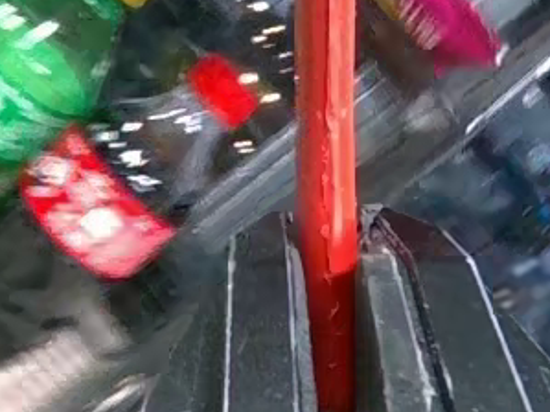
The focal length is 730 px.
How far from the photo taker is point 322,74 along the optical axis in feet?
0.26

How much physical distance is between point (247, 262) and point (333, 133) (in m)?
0.02

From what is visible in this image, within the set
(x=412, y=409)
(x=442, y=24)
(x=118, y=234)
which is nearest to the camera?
(x=412, y=409)

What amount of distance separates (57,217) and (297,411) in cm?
21.1

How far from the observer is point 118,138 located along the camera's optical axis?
0.27 metres

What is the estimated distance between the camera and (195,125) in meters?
0.27

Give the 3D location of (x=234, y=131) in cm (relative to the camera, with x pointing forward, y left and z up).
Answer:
(28.3, 1.6, 3.0)

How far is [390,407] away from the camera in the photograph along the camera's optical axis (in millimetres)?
65

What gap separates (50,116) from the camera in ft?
0.85

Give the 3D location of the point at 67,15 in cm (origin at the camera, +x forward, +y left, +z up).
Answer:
(26.2, 7.7, 7.1)

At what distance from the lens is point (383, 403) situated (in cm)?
6.6

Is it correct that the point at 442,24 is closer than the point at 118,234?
Yes

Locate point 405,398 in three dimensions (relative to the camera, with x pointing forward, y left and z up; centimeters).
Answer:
(6.5, -1.1, -1.7)

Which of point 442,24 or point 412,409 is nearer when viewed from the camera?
point 412,409

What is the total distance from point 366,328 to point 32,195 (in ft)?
0.69

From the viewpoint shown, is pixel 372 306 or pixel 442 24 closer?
pixel 372 306

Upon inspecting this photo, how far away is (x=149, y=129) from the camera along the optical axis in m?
0.27

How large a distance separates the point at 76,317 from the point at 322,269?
8.29 inches

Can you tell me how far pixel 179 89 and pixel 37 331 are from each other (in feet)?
0.35

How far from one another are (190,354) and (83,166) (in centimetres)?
20.1

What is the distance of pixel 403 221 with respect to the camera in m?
0.09

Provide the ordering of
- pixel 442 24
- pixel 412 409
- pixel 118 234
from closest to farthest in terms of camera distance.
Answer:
pixel 412 409 → pixel 442 24 → pixel 118 234

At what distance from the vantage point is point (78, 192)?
0.847ft
